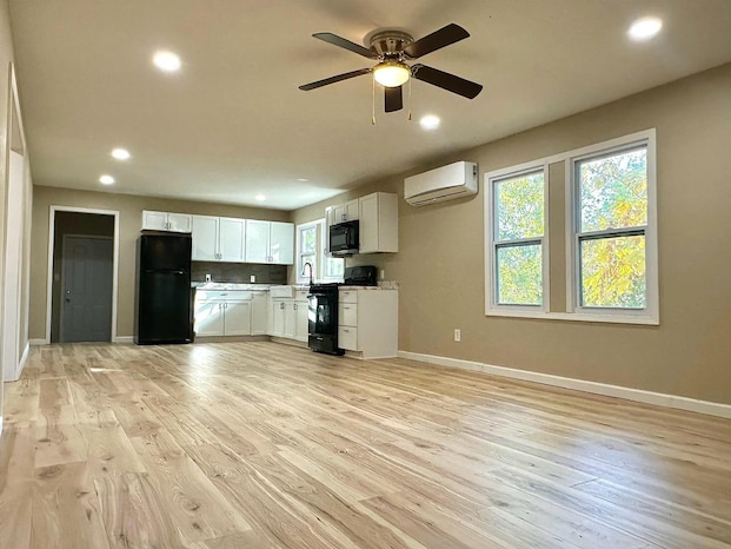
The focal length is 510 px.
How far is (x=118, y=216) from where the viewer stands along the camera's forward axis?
822cm

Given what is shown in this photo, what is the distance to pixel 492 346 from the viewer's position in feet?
16.8

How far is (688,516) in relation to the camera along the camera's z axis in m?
1.80

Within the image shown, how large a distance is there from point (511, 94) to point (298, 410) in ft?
9.45

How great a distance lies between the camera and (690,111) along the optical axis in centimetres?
362

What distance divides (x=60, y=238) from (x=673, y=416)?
931 cm

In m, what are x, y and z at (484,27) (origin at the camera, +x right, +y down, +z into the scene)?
(0.71, -1.46, 3.03)

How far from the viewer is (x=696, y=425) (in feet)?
10.2

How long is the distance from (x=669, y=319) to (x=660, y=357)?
283 mm

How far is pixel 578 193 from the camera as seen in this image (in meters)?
4.43

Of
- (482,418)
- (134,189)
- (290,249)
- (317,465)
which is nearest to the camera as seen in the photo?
(317,465)

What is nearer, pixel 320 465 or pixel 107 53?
pixel 320 465

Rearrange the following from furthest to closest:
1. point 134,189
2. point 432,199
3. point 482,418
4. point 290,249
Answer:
point 290,249 → point 134,189 → point 432,199 → point 482,418

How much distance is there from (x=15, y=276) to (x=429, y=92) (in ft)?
12.8

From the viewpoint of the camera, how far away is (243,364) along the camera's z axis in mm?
5707

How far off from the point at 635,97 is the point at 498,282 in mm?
2029

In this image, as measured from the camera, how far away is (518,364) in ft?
15.9

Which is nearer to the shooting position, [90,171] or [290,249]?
[90,171]

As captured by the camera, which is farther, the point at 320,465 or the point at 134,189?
the point at 134,189

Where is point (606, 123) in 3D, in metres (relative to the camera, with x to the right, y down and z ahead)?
(1.97, -1.23, 4.16)

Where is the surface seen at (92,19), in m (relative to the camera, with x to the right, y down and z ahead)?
(-1.59, -1.48, 2.98)

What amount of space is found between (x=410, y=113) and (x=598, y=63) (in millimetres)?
1521

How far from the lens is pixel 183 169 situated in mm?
6522
